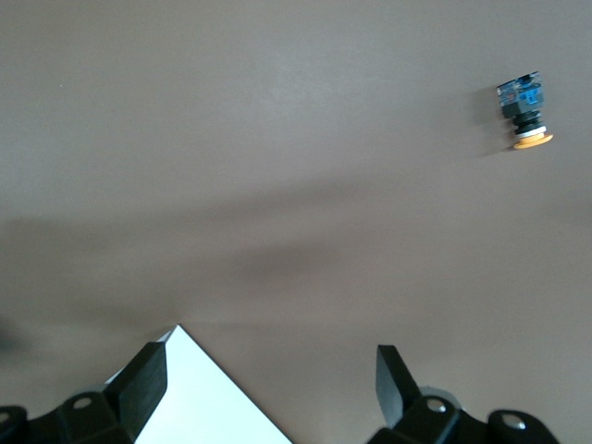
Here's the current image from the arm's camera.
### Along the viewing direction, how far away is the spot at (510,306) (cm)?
49.9cm

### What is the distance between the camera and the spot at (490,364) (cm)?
52.1cm

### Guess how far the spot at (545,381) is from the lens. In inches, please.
20.8in

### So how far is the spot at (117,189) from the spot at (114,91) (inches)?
4.7in

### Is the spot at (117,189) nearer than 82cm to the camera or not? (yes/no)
yes

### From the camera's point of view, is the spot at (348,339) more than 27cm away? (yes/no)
yes

